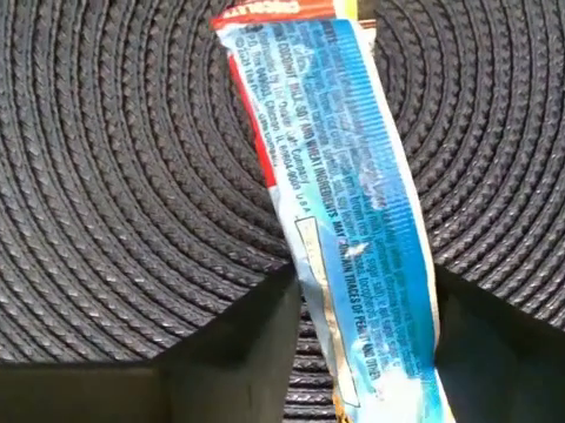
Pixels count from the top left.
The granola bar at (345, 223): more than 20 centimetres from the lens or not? no
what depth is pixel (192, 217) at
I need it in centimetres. 10.4
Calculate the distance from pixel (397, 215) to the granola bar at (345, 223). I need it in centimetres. 1.2
